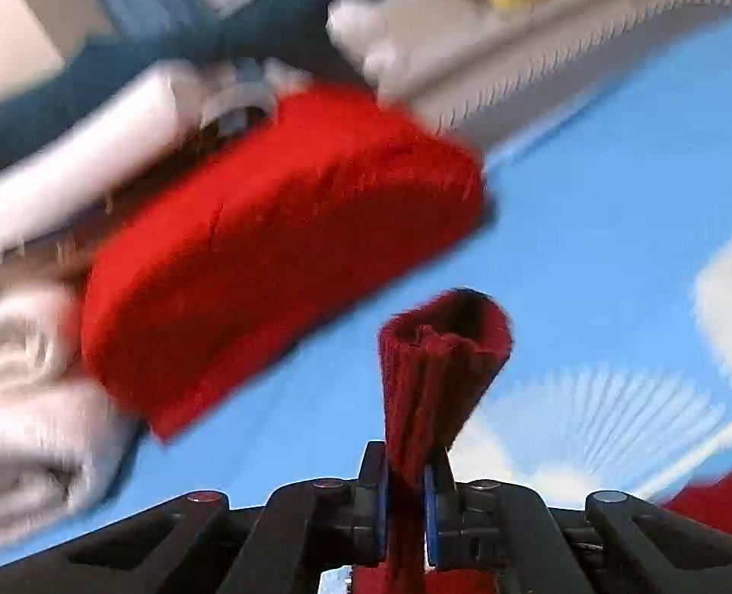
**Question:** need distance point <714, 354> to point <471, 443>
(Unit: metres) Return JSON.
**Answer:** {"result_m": 0.215}

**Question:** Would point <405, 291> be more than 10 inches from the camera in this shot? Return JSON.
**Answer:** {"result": true}

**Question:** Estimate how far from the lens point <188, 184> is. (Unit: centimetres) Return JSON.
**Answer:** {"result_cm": 71.2}

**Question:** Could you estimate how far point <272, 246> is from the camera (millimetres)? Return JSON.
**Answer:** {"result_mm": 668}

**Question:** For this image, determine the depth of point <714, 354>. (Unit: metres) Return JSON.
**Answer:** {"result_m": 0.380}

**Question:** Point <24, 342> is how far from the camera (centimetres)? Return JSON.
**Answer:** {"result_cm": 72.0}

